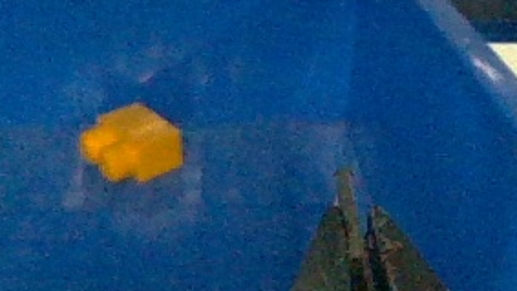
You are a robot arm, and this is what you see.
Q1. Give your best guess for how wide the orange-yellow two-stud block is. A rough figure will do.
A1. It measures about 3 inches.

